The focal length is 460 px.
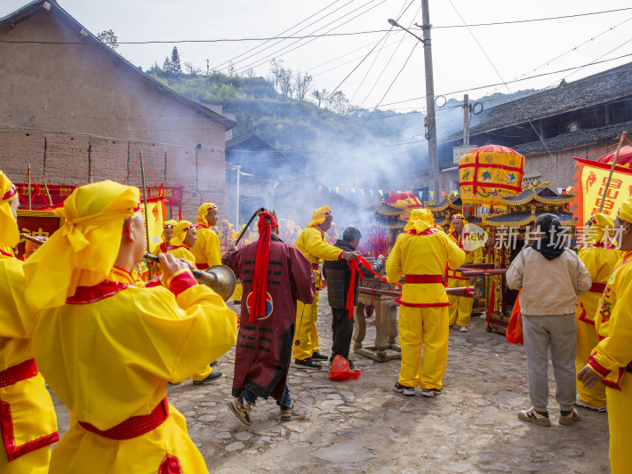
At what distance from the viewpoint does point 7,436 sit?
2309 mm

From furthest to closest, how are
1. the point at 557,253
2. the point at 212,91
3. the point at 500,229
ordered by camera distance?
the point at 212,91 → the point at 500,229 → the point at 557,253

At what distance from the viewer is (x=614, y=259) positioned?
5103 mm

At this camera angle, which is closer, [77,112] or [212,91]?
[77,112]

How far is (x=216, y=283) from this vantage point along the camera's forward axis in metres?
2.19

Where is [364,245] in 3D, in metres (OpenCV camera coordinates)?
(1.75, 0.29, 16.79)

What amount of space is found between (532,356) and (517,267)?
914mm

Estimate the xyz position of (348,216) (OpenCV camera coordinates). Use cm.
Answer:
(153, -99, 2208)

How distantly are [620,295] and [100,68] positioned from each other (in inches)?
629

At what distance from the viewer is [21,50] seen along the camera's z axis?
44.6 feet

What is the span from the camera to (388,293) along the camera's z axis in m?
6.69

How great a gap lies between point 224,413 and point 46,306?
3.67 metres

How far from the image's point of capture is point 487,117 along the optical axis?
24440 mm

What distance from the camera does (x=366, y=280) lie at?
26.5 feet

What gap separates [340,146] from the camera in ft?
137

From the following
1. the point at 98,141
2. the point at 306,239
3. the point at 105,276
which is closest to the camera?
the point at 105,276

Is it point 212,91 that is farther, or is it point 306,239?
point 212,91

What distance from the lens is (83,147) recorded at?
13.5 meters

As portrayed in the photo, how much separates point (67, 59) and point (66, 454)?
1561cm

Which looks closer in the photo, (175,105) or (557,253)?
(557,253)

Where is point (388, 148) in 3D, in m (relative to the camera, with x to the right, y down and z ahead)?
(4.66, -5.65, 29.52)

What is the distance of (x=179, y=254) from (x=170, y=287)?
4.12m

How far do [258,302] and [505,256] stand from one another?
6.76 m
